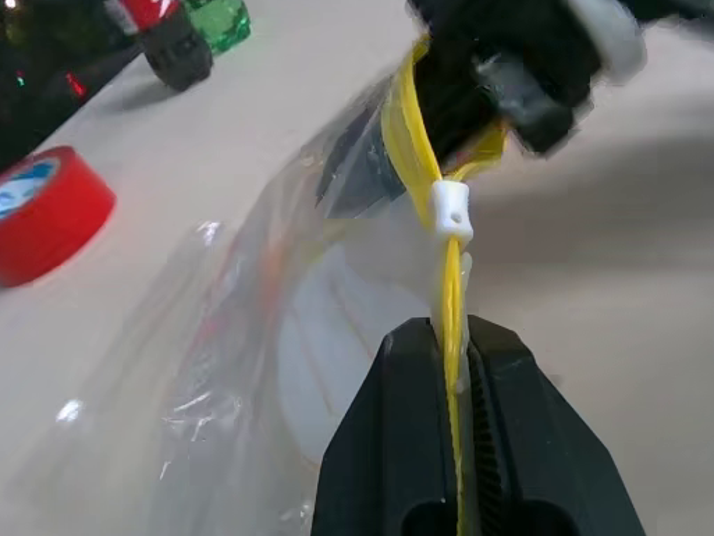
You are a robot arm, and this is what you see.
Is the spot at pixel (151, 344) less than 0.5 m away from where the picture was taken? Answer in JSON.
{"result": true}
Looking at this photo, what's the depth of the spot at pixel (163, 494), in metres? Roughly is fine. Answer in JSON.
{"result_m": 0.20}
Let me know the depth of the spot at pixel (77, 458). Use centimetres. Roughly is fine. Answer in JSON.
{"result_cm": 24}
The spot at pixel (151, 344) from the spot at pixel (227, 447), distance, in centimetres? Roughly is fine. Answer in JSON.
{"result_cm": 9}
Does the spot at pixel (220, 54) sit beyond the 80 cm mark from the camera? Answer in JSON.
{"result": false}
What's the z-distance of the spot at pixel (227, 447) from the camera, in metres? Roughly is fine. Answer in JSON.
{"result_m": 0.20}
